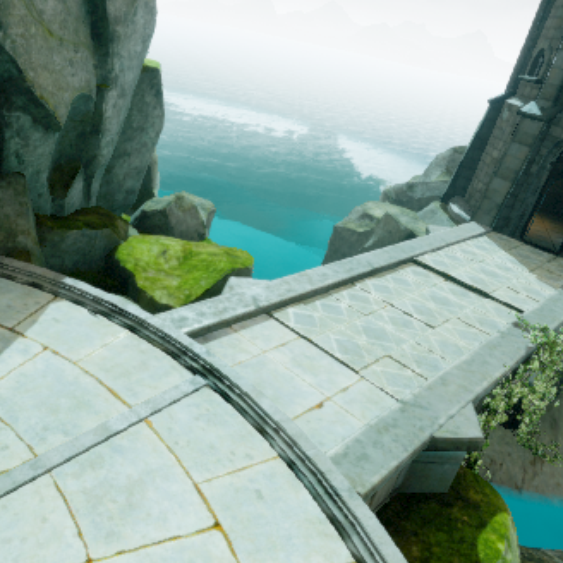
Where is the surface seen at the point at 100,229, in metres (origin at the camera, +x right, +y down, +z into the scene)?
(-3.94, -1.14, 11.31)

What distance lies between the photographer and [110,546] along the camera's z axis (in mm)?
5439

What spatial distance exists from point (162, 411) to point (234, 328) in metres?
2.80

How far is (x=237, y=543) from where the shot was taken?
599 cm

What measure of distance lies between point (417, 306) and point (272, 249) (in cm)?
1966

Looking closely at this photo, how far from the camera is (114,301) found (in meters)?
8.99

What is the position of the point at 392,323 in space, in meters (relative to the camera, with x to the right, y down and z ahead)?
(2.10, 0.78, 11.80)

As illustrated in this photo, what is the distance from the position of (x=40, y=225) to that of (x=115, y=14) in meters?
4.54

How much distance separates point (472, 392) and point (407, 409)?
1.58 m

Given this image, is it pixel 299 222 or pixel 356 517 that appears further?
pixel 299 222

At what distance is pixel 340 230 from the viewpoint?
2288cm

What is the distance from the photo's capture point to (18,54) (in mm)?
8210

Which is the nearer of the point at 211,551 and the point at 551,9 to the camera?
the point at 211,551

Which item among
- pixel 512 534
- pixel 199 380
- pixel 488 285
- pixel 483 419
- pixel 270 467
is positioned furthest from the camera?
pixel 488 285

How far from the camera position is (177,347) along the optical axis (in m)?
8.51

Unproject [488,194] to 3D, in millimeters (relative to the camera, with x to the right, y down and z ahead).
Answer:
(6736, -3044, 19945)

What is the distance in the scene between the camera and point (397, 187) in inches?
1049

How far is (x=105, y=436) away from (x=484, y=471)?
497 inches

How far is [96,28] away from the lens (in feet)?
33.4

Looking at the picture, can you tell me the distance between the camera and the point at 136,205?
1697 cm

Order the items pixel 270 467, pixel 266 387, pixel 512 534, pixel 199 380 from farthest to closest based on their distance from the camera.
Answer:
pixel 512 534 > pixel 266 387 > pixel 199 380 > pixel 270 467

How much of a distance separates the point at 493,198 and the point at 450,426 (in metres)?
12.8

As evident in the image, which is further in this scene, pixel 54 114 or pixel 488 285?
pixel 488 285
